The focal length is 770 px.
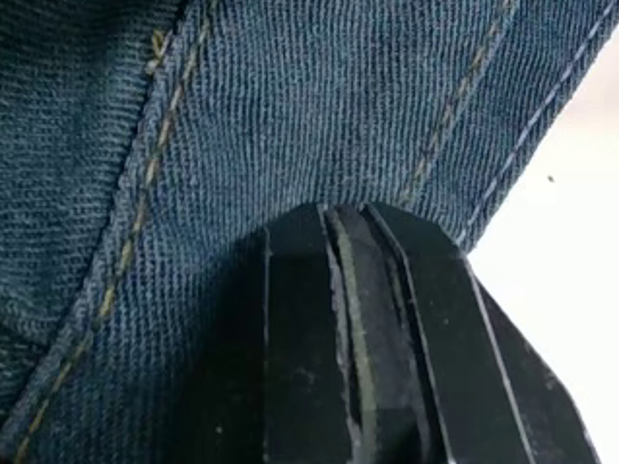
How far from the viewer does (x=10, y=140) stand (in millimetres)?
78

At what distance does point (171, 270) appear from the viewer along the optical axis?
3.42 inches

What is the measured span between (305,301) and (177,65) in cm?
3.6

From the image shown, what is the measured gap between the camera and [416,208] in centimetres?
10.3

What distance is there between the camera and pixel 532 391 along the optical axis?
0.06m

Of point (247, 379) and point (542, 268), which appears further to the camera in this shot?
point (542, 268)

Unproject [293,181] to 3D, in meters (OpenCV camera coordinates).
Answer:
(-0.002, -0.007, 0.098)

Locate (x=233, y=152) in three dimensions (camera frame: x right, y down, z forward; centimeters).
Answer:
(-0.9, -1.0, 9.2)

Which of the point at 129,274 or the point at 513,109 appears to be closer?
the point at 129,274

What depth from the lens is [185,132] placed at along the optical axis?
8.8cm

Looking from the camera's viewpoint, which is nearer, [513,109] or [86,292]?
[86,292]

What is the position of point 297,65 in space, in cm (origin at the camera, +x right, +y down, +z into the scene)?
(-0.2, -2.1, 9.6)

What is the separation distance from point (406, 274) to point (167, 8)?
42 millimetres

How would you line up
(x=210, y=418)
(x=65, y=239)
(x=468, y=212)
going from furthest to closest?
1. (x=468, y=212)
2. (x=65, y=239)
3. (x=210, y=418)

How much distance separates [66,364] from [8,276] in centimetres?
1.1

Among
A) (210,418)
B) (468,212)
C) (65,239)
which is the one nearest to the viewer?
(210,418)

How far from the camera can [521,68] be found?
4.21 inches

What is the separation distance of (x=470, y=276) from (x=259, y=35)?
41mm

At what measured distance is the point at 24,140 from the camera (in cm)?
7.9

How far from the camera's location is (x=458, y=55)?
0.340 feet

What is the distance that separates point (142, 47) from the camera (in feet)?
0.28
